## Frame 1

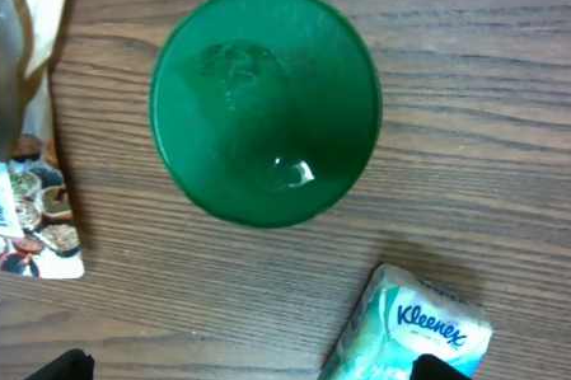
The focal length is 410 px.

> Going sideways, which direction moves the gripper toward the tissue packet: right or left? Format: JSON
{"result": "right"}
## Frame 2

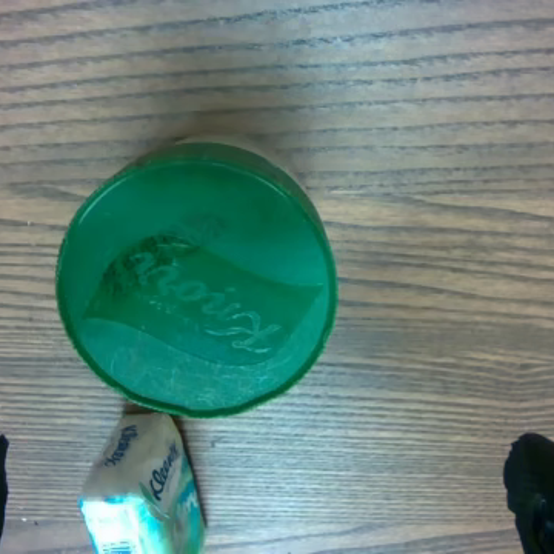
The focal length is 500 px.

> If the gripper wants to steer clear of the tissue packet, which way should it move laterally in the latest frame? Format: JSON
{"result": "right"}
